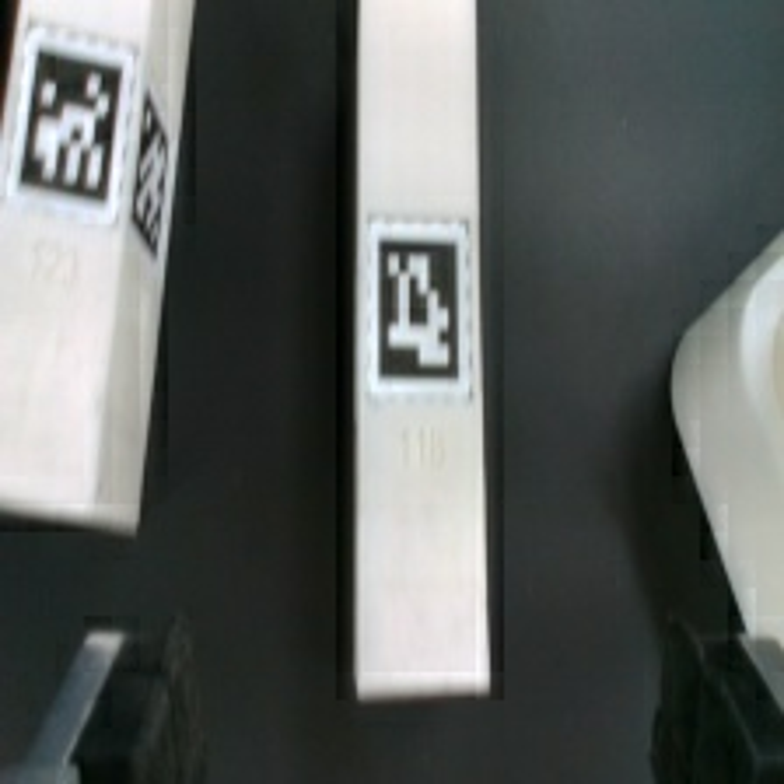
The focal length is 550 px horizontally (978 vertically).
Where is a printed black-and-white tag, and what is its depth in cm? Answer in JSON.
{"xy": [421, 281], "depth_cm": 13.5}
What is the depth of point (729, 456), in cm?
15.0
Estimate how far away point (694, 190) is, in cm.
17.9
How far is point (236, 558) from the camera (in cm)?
15.2
